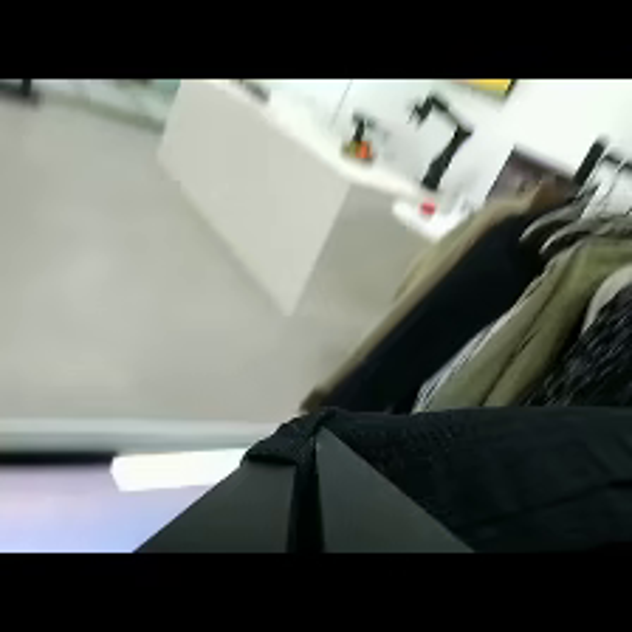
Q1. How far does the point at x=69, y=232 lie from the point of view of this shot?
A1. roughly 1758mm

Q2. Quick one: depth of the point at x=404, y=399?
A2. roughly 1161mm

Q3. Out of the point at x=568, y=269 and the point at x=60, y=277, which is closer in?
A3. the point at x=568, y=269

Q4. Distance of the point at x=184, y=306 from the lens?
A4. roughly 1648mm

Q5. What's the z-distance of the point at x=396, y=407 from the camera?
A5. roughly 1171mm

